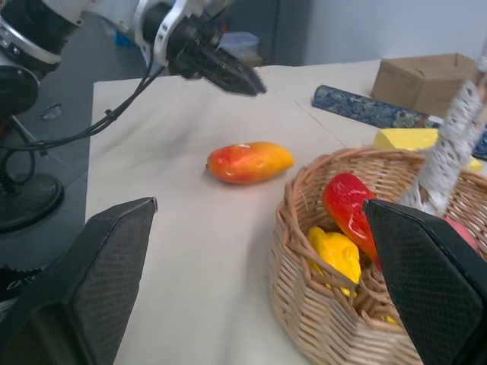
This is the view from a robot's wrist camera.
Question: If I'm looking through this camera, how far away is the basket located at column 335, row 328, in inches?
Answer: The depth is 7.6 inches.

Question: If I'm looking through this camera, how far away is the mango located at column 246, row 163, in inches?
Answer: The depth is 14.3 inches.

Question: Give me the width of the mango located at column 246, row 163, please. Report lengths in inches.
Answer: It's about 2.0 inches across.

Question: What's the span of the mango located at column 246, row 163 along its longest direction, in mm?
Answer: 108 millimeters.

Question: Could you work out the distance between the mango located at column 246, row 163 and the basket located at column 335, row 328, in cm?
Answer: I'd say 21.4 centimeters.

